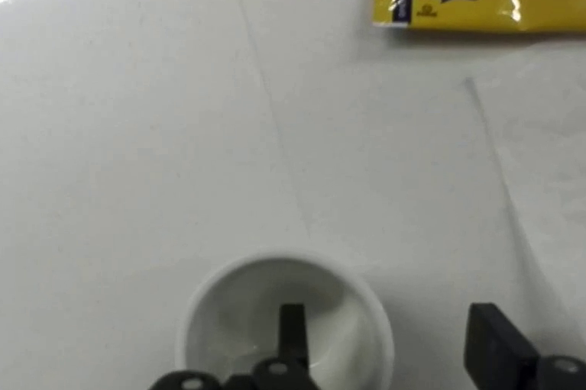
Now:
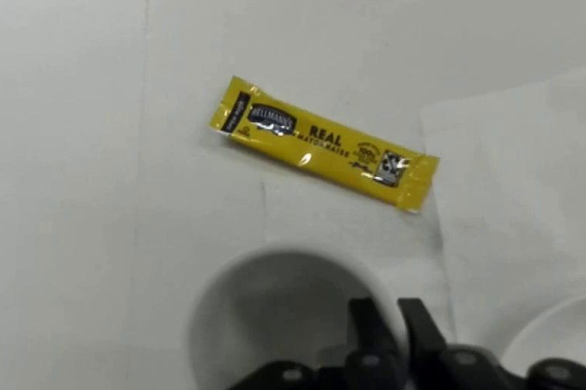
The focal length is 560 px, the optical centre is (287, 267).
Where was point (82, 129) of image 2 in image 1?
[175, 104]
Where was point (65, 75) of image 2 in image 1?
[121, 39]
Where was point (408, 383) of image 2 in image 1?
on the gripper
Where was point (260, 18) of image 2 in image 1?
out of view
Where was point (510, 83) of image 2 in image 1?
out of view
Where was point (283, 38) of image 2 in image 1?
out of view
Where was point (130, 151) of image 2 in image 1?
[257, 108]
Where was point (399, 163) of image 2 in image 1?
out of view
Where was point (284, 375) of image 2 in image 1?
on the gripper
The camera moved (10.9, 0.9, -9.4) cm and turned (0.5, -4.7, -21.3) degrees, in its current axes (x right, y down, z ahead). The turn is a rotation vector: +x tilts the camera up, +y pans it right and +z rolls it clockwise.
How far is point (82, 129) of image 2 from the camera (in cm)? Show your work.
Same point in image 1: (175, 104)
Lens distortion: small
Corrected for the turn = (175, 104) rotated by (-0.5, 4.7, 21.3) degrees = (286, 90)
Shift in x = 286 - 82 = 204 px
Pixels from centre = 286 - 287 = -1 px
Depth = (focal length * move right - pixels from centre * move ahead) / shift = (560 * 10.9 - (-1) * (-9.4)) / 204 = (6104 - 9.4) / 204 = 6094.6 / 204 = 29.9 cm
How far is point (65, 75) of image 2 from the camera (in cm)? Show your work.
Same point in image 1: (121, 39)
Lens distortion: small
Corrected for the turn = (121, 39) rotated by (-0.5, 4.7, 21.3) degrees = (260, 12)
Shift in x = 260 - 65 = 195 px
Pixels from centre = 260 - 287 = -27 px
Depth = (focal length * move right - pixels from centre * move ahead) / shift = (560 * 10.9 - (-27) * (-9.4)) / 195 = (6104 - 253.8) / 195 = 5850.2 / 195 = 30.0 cm
